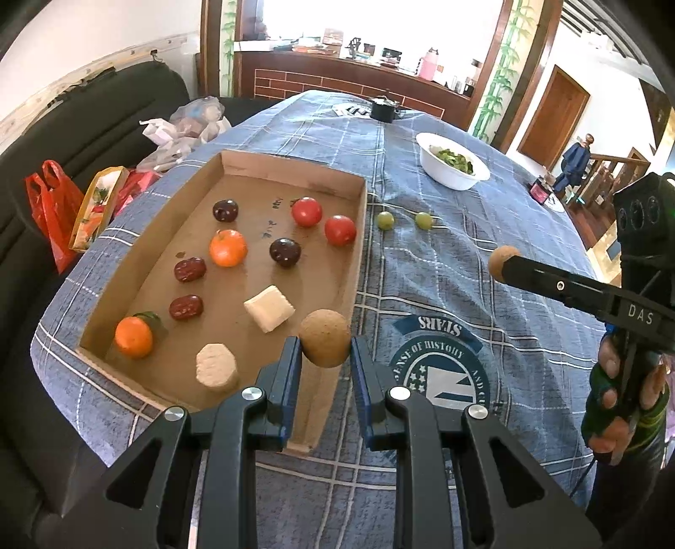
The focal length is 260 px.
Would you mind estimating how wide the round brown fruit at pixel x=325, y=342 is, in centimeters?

2.3 centimeters.

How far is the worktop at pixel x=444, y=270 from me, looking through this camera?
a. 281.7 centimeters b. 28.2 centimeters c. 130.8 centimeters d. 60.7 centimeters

b.

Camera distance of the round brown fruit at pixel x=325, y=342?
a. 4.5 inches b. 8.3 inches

a.

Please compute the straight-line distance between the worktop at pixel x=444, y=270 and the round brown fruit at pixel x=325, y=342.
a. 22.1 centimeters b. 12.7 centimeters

a.

